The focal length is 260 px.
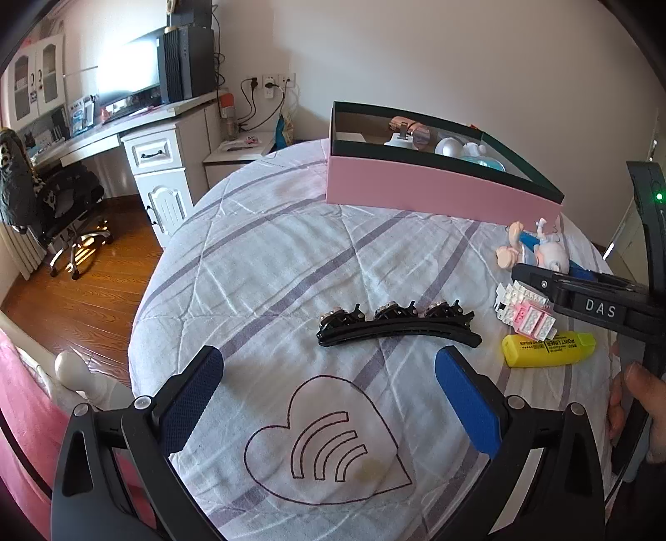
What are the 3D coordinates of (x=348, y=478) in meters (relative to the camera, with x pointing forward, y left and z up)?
(0.079, -0.009, -0.083)

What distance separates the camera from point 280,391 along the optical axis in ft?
0.350

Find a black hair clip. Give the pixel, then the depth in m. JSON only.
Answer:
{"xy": [396, 327], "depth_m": 0.128}

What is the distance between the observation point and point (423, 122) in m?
0.358

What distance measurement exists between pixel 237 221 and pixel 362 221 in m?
0.101

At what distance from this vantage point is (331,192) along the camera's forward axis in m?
0.218

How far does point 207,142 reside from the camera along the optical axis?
3.217 feet

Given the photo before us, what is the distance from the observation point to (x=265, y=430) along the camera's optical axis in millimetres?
93

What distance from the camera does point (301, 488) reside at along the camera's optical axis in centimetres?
7.6

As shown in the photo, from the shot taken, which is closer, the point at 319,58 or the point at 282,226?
the point at 282,226

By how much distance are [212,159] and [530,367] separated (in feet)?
4.052

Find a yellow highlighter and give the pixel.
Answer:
(547, 348)

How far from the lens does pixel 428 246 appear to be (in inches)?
7.42

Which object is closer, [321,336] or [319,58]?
[321,336]

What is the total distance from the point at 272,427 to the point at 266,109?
1.430 metres

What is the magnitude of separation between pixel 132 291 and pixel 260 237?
1.221 meters

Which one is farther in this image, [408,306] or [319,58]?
[319,58]

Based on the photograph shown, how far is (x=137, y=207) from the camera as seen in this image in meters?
1.474

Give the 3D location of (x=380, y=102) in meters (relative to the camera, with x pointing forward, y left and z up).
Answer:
(1.111, -0.282, 0.905)

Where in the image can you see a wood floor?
(83, 291)
